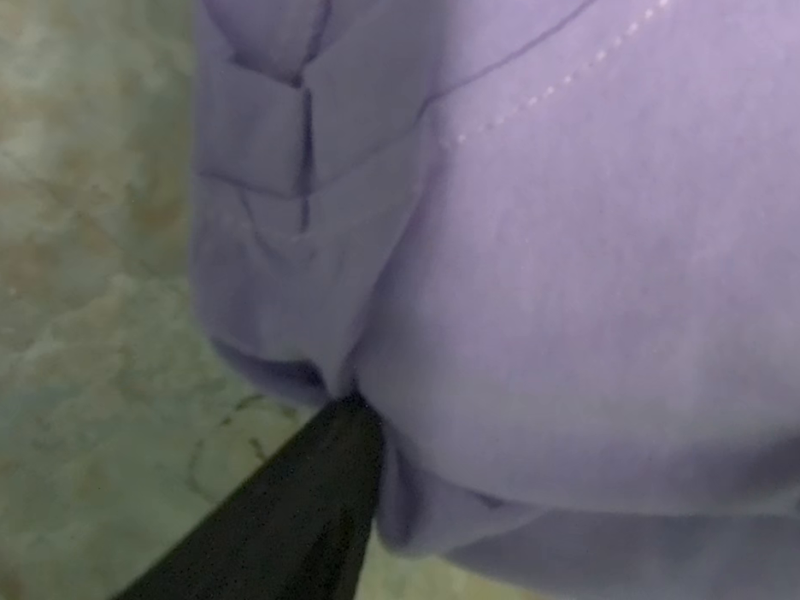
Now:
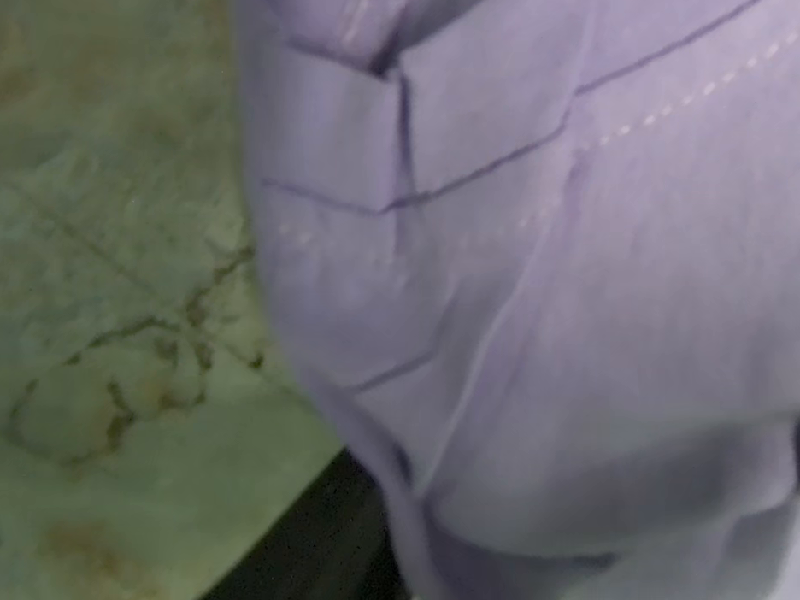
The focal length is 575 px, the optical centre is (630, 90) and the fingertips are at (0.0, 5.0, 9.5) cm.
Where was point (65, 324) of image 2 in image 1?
[218, 393]
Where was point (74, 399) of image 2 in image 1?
[229, 453]
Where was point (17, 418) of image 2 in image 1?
[193, 469]
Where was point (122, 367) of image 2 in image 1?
[259, 425]
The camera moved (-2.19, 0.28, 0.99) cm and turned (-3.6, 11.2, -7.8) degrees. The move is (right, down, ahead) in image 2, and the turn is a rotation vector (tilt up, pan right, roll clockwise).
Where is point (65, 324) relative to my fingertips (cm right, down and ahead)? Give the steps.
Match in image 1: (218, 393)
Lens distortion: small
With the camera's turn undone = (218, 393) rotated by (3.6, -11.2, 7.8) degrees = (-9, 325)
Shift in x = -9 - 65 = -74 px
Pixels from centre = -9 - 630 = -639 px
Depth = (focal length * move right - pixels from centre * move ahead) / shift = (575 * (-2.19) - (-639) * 0.99) / (-74) = (-1259.25 - (-632.61)) / (-74) = -626.64 / (-74) = 8.5 cm
Right of the camera: about -8.4 cm
Down from the camera: about 3.2 cm
Offset = (right, down, depth) - fingertips = (-8.4, 3.2, 8.5) - (0.0, 5.0, 9.5) = (-8.4, -1.8, -1.0) cm
Between the fingers? no
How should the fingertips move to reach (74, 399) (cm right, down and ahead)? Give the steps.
Match in image 1: (229, 453)
Lens distortion: small
With the camera's turn undone = (229, 453) rotated by (3.6, -11.2, 7.8) degrees = (0, 393)
Shift in x = 0 - 74 = -74 px
Pixels from centre = 0 - 630 = -630 px
Depth = (focal length * move right - pixels from centre * move ahead) / shift = (575 * (-2.19) - (-630) * 0.99) / (-74) = (-1259.25 - (-623.7)) / (-74) = -635.55 / (-74) = 8.6 cm
Right of the camera: about -8.3 cm
Down from the camera: about 4.3 cm
Offset = (right, down, depth) - fingertips = (-8.3, 4.3, 8.6) - (0.0, 5.0, 9.5) = (-8.3, -0.7, -0.9) cm
Between the fingers? no
